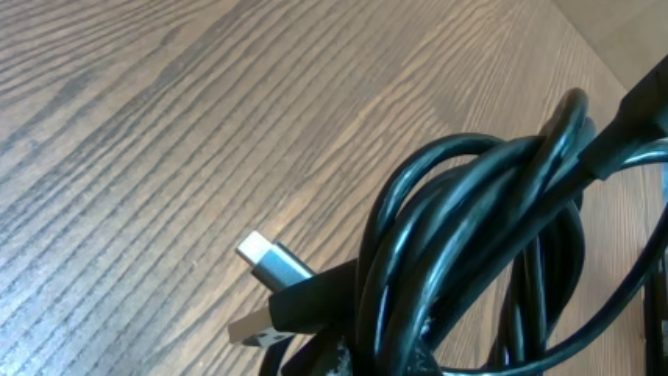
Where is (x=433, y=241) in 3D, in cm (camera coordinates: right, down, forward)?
(1.8, 0.9, 8.8)

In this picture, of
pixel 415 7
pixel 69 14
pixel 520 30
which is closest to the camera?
pixel 69 14

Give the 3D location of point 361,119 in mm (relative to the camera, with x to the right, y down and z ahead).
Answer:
(22, -52, 382)

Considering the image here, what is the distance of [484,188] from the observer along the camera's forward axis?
0.301 ft

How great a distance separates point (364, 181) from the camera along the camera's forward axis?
352 millimetres

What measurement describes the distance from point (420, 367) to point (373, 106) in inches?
13.10

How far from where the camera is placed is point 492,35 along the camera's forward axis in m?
0.605

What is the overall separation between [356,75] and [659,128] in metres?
0.336

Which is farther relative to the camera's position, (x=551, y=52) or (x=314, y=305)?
(x=551, y=52)

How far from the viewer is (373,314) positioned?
85mm

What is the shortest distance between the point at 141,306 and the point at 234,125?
0.396 ft

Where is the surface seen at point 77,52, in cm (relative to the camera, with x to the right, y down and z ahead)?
(-13.0, -7.0, 27.2)

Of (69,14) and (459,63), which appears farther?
(459,63)

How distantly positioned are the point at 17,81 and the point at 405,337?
23.9 centimetres

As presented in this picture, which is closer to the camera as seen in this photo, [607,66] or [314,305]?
[314,305]

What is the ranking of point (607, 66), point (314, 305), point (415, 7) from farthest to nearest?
point (607, 66)
point (415, 7)
point (314, 305)

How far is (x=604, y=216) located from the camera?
22.08 inches

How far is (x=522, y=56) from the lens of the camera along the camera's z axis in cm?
62.9

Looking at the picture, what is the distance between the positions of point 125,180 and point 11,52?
79mm

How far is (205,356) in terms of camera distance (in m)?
0.238

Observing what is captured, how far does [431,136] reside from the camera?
0.424m

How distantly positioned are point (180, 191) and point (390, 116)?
194 millimetres

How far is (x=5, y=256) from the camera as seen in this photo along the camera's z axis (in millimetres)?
213
